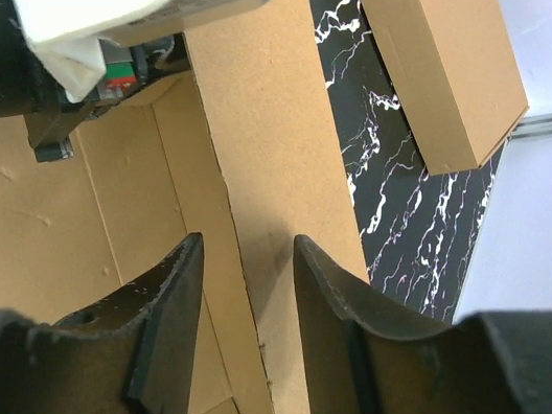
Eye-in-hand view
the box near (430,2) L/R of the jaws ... right
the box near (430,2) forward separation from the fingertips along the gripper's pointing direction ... 0.356 m
